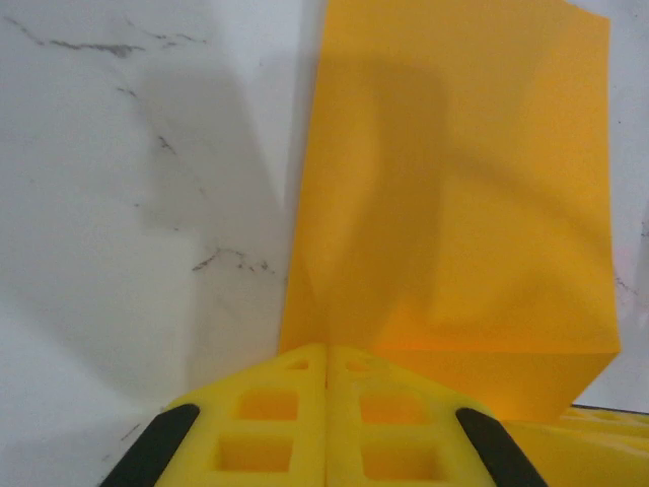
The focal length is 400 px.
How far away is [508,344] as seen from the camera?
0.415ft

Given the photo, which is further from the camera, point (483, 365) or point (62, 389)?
point (483, 365)

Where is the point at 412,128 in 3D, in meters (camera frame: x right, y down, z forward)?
(0.021, -0.027, 0.094)

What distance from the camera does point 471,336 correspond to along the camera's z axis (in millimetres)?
117

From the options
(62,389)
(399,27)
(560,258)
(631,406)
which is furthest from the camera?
(631,406)

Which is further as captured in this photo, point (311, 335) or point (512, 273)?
point (512, 273)

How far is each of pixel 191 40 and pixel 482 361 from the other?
0.374ft

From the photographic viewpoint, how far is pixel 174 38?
67mm

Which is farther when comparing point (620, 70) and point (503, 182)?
point (620, 70)

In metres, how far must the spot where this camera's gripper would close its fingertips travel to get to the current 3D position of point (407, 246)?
0.035

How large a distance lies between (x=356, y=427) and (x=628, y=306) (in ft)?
0.543

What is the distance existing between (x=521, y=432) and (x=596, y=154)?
0.100 m

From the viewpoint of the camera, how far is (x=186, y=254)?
7.4cm

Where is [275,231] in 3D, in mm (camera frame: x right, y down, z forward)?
(-10, -2, 83)

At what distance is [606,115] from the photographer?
0.440ft

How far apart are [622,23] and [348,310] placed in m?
0.134

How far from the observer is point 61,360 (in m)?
0.067

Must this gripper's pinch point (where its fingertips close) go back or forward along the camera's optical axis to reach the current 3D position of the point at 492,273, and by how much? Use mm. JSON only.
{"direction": "forward", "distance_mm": 22}

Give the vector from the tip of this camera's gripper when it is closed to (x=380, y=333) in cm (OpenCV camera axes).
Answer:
(1.3, -0.7, 0.4)

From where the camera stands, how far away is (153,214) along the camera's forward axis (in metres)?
0.071

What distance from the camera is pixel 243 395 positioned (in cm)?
6.9

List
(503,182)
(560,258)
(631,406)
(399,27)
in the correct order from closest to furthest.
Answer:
(399,27) < (503,182) < (560,258) < (631,406)

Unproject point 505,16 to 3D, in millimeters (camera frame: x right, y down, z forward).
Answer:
(49, -60, 105)

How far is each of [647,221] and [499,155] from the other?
0.101 m

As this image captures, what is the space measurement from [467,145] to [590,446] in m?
0.073

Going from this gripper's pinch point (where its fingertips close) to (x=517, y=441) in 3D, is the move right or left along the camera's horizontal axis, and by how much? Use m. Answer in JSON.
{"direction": "right", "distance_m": 0.041}

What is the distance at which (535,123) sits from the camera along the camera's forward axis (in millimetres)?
116
